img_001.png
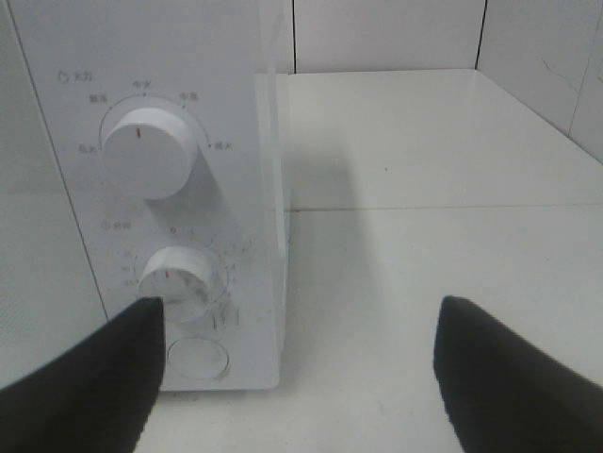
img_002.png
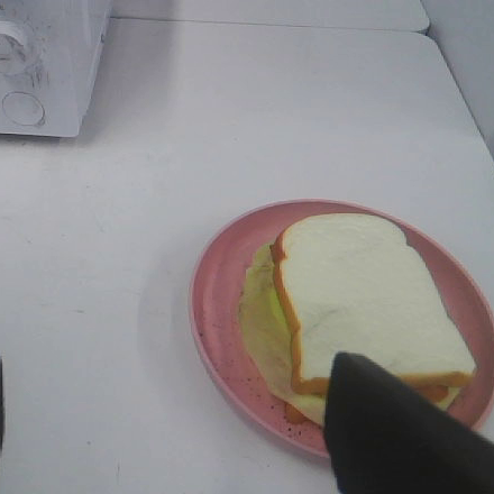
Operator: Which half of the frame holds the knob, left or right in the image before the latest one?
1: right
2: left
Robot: 2
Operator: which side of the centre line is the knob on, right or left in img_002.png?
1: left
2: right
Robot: 1
